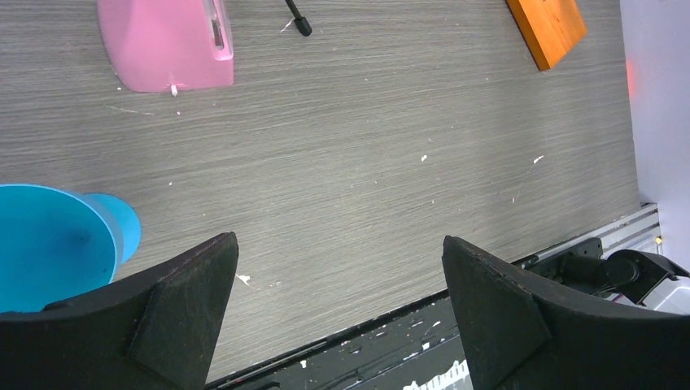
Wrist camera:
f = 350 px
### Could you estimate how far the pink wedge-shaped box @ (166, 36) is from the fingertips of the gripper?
Approximately 9 inches.

